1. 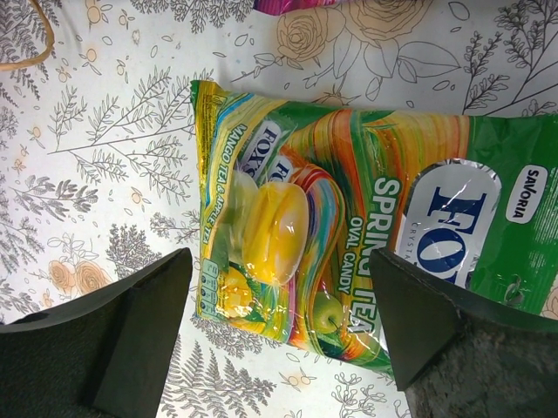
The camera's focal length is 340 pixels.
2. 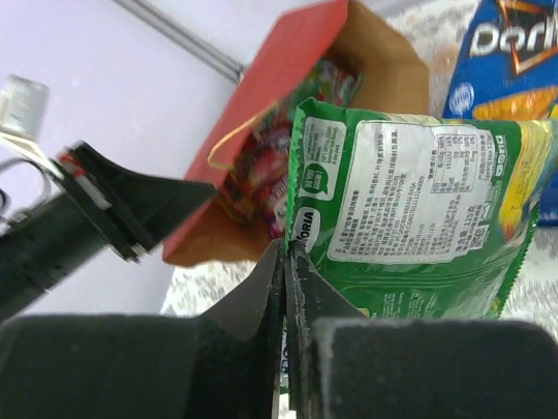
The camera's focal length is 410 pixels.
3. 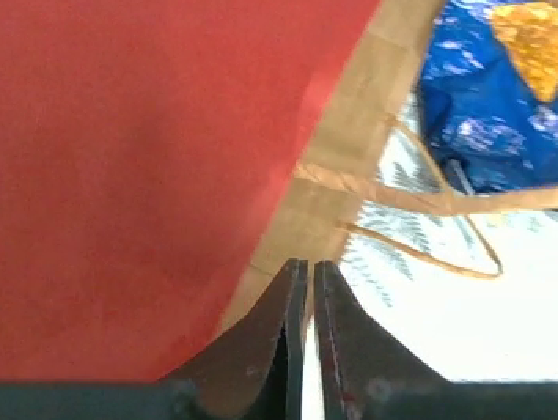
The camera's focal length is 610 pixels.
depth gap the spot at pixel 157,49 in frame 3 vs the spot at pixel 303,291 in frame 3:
1.4 inches
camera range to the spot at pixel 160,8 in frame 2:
30.9 inches
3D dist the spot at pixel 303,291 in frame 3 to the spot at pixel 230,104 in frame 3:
2.3 inches
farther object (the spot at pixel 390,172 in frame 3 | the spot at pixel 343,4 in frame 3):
the spot at pixel 390,172 in frame 3
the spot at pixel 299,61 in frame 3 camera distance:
6.5 inches
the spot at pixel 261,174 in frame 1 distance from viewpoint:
6.2 inches
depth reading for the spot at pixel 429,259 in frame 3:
12.6 inches
